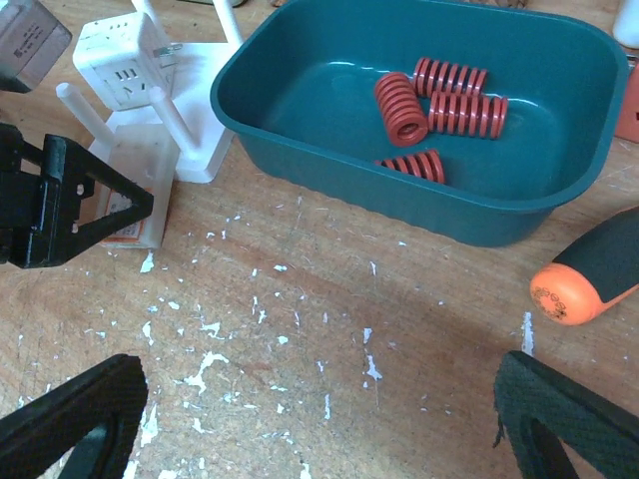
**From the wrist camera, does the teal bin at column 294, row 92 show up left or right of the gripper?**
left

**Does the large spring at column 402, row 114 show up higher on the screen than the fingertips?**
yes

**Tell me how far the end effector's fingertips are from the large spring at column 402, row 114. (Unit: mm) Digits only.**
225

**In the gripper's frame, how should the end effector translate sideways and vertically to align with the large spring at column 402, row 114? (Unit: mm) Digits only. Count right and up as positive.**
(57, 27)

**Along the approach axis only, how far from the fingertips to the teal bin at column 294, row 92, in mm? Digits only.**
290

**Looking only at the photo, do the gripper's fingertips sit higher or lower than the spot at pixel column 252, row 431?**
higher

